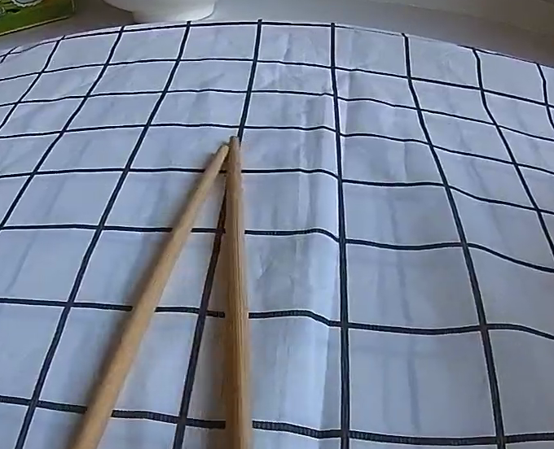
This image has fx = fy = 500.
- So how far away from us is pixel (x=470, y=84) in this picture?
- 29.6 centimeters
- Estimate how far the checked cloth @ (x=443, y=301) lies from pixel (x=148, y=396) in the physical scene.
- 10.2 centimeters
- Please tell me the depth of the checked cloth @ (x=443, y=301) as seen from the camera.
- 16.4 centimeters
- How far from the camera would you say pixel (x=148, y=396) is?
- 13.2 centimeters
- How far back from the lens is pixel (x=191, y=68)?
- 29.4 centimeters
